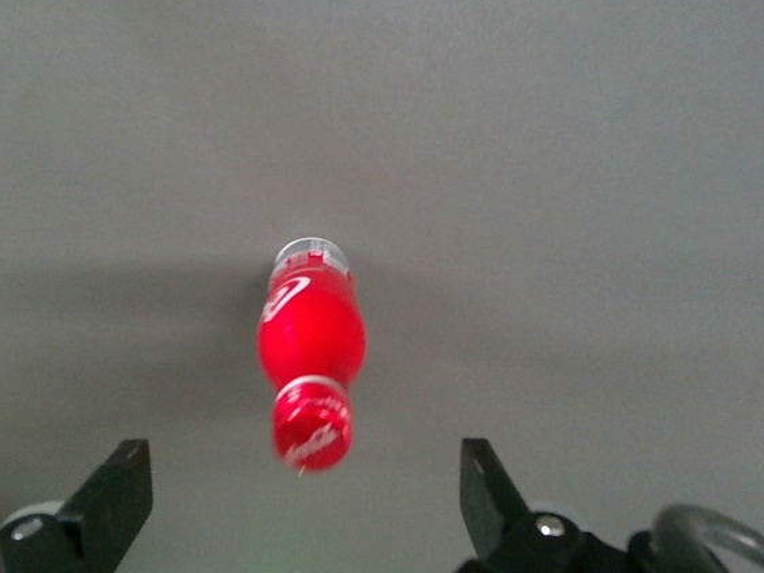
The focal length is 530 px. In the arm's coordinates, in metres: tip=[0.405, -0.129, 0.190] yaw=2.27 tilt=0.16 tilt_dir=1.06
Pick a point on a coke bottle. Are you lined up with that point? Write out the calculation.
Coke bottle: at (312, 349)
Going straight down, the gripper lands at: (299, 448)
Error right in the image ≈ 0.005 m
Error up in the image ≈ 0.010 m
Image right, in the arm's axes = (cos(yaw), sin(yaw)) = (cos(2.27), sin(2.27)) = (-0.644, 0.765)
Image up, in the arm's axes = (-sin(yaw), cos(yaw)) = (-0.765, -0.644)
Move = error right × image right + error up × image up = 0.005 × (-0.644, 0.765) + 0.010 × (-0.765, -0.644) = (-0.011, -0.003) m
Goal = tip + move = (0.405, -0.129) + (-0.011, -0.003) = (0.394, -0.132) m
Distance to move = √((-0.011)² + (-0.003)²) = 0.011 m
Lined up (within 0.02 m)? 0.011 < 0.02, so yes
